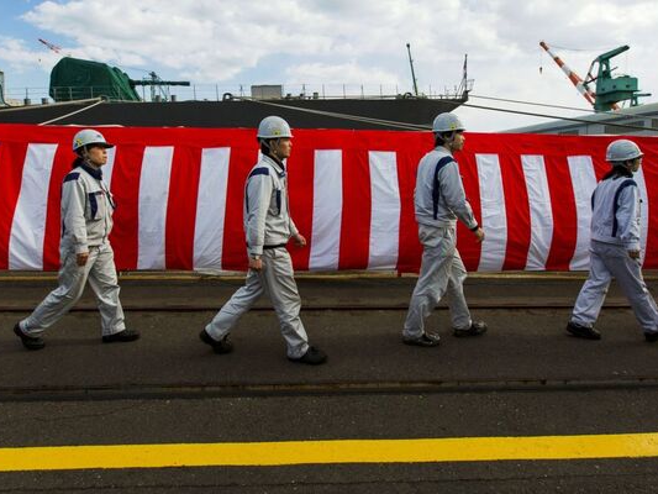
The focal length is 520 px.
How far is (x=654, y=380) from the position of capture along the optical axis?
3695mm

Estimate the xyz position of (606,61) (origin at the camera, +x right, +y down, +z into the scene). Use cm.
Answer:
(2393, -1602, 4561)

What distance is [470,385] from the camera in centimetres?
359

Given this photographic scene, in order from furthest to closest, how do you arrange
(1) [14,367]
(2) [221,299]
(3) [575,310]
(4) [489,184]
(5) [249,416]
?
1. (4) [489,184]
2. (2) [221,299]
3. (3) [575,310]
4. (1) [14,367]
5. (5) [249,416]

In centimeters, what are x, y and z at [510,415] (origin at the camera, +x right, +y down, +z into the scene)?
(110, 102, 318)

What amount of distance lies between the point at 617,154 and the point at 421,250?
8.81 feet

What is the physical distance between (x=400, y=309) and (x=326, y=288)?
1.27m

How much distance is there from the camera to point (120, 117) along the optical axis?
21039 mm

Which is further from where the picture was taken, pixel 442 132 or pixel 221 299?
pixel 221 299

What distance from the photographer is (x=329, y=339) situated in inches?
179

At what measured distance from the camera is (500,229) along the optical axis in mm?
6920

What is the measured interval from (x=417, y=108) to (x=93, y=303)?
1809 centimetres

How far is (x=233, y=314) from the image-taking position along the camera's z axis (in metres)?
4.03

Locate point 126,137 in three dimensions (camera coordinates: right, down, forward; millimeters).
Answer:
(-2642, -1425, 6727)

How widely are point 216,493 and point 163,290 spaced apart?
4095 mm

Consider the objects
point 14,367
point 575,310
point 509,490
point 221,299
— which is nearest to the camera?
point 509,490

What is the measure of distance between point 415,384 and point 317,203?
361cm

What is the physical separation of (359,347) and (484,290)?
2675 mm

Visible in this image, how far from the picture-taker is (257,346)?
14.2 feet

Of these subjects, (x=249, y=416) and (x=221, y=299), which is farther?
(x=221, y=299)

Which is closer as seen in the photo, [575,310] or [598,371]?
[598,371]

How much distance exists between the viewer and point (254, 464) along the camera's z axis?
8.59ft

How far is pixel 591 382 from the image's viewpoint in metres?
3.68
